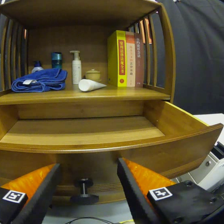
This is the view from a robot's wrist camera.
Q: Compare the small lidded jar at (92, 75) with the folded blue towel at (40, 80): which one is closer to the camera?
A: the folded blue towel
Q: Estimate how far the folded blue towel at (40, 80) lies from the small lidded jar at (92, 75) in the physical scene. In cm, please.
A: 25.9 centimetres
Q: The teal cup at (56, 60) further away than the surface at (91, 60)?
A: no
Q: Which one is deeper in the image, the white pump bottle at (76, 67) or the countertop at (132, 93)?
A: the white pump bottle
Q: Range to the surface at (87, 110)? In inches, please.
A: 18.5 inches
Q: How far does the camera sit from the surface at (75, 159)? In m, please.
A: 0.135 metres
